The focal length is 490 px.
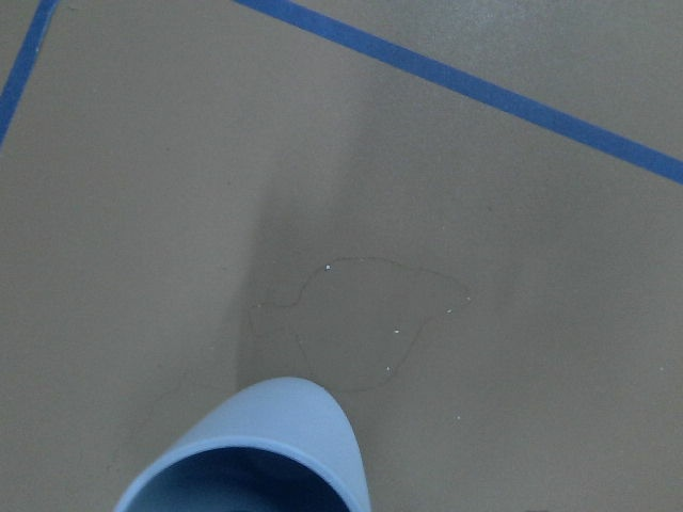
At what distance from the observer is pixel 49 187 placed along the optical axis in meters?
0.248

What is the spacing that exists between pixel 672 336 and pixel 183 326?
0.800ft

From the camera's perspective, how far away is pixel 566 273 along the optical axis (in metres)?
0.243

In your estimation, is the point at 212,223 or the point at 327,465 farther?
the point at 212,223

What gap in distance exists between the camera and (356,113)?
0.797ft

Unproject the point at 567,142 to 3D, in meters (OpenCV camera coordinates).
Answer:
(0.110, -0.055, 0.240)

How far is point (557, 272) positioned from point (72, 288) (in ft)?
0.800

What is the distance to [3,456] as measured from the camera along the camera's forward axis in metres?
0.254

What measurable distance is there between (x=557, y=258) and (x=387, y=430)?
120 millimetres

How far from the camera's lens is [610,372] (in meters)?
0.244

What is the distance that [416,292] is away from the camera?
0.804 feet

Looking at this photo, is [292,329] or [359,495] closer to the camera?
[359,495]

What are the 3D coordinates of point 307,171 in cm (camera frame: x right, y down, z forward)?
(-1.7, -4.1, 24.5)

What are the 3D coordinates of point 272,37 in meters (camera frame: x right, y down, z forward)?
(-0.034, -0.107, 0.243)

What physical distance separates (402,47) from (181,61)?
0.359 feet

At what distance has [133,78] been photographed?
0.246 m

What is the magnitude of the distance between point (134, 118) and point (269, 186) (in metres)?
0.075

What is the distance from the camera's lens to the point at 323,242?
0.246 m

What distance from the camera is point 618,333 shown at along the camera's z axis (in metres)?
0.243

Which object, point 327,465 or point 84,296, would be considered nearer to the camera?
point 327,465

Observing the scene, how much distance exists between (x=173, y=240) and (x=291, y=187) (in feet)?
0.215
